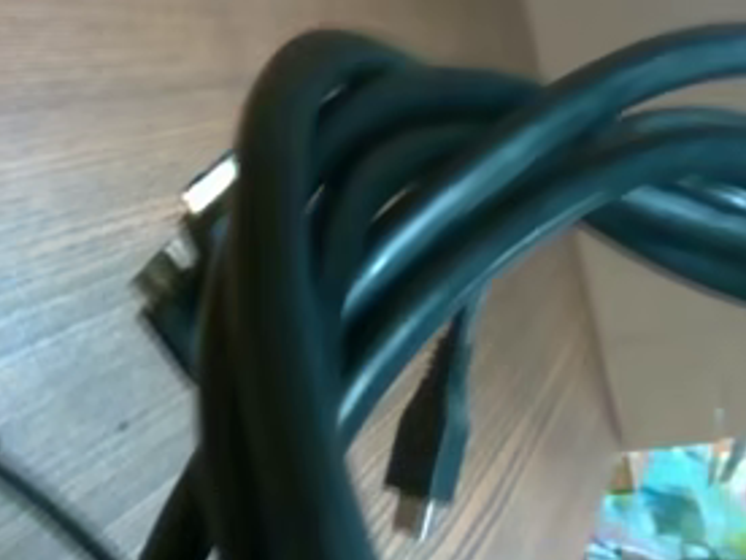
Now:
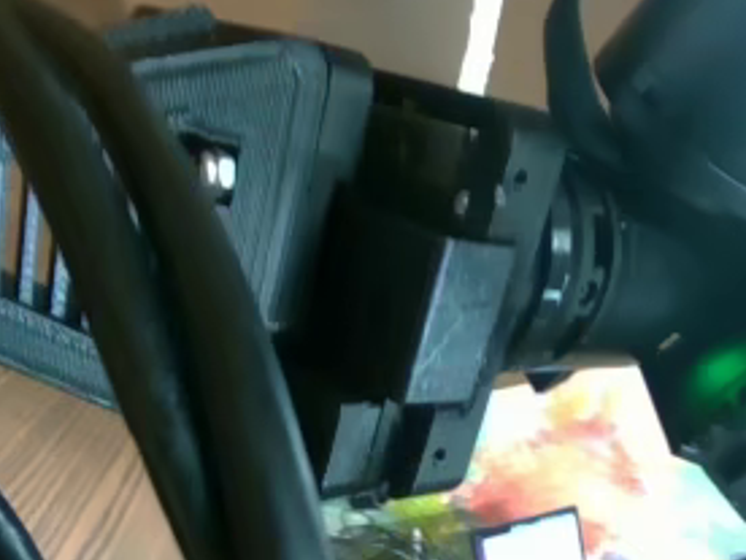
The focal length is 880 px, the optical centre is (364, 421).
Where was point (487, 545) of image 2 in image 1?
out of view
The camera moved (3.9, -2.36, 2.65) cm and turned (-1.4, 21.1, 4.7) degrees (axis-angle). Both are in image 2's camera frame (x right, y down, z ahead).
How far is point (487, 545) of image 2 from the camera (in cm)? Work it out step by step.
Same point in image 1: out of view, so can't triangulate
Depth ≈ 257.2 cm
